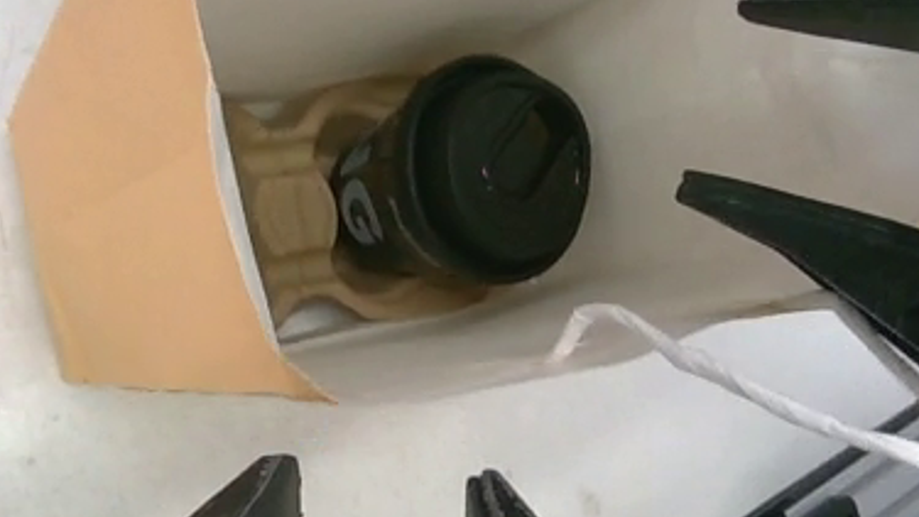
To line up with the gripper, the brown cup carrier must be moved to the right in this image.
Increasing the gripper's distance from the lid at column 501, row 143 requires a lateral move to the left.
